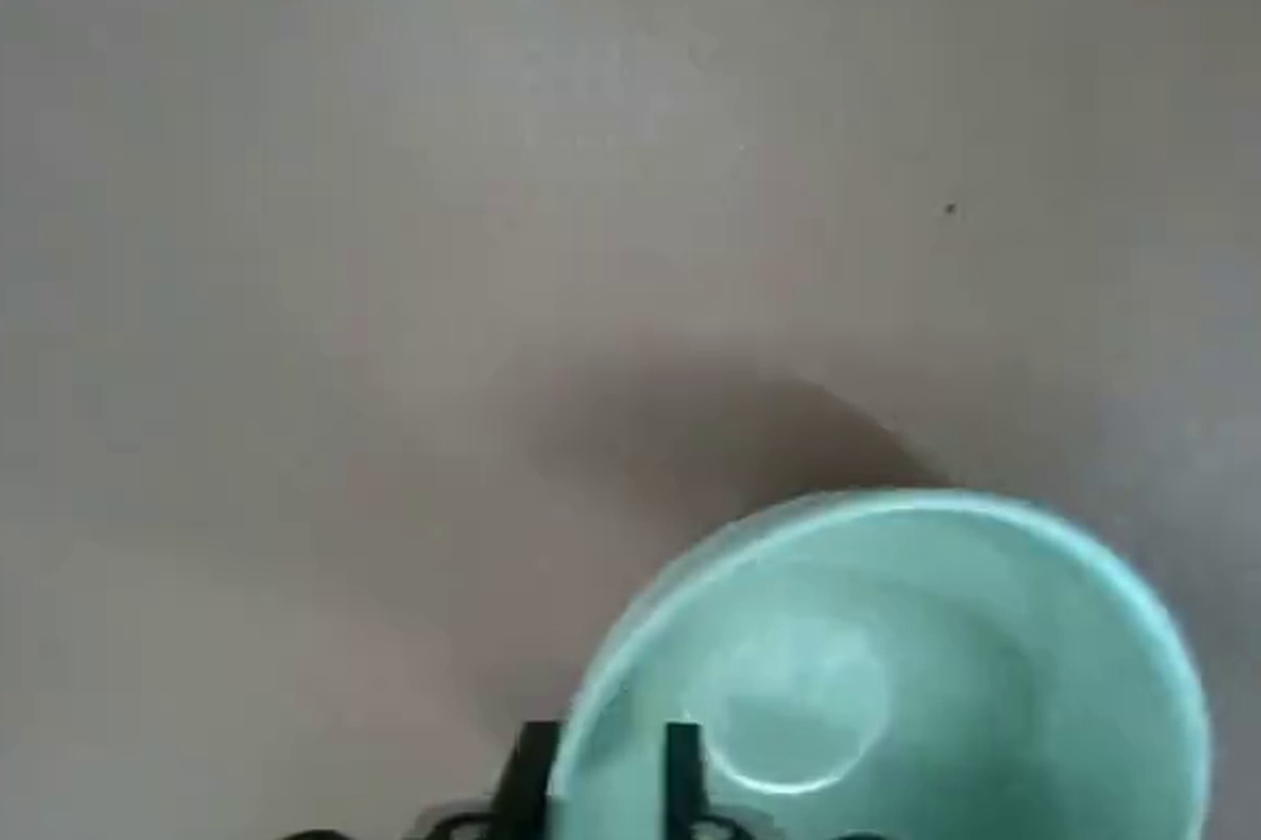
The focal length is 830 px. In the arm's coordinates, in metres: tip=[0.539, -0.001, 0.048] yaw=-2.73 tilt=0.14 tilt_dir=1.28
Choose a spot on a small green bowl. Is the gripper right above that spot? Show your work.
Small green bowl: pixel (932, 670)
Spot straight below the gripper: (615, 761)
Gap right in the image ~ 0.064 m
Gap up in the image ~ 0.008 m
Image right, in the arm's axes = (cos(yaw), sin(yaw)) = (cos(-2.73), sin(-2.73)) = (-0.916, -0.400)
Image up, in the arm's axes = (-sin(yaw), cos(yaw)) = (0.400, -0.916)
Move = gap right * image right + gap up * image up = 0.064 * (-0.916, -0.400) + 0.008 * (0.400, -0.916) = (-0.055, -0.033) m
New position = tip + move = (0.539, -0.001) + (-0.055, -0.033) = (0.484, -0.034) m
Distance to move = sqrt((-0.055)**2 + (-0.033)**2) = 0.064 m
Lined up (within 0.02 m)? 0.064 >= 0.02, so no
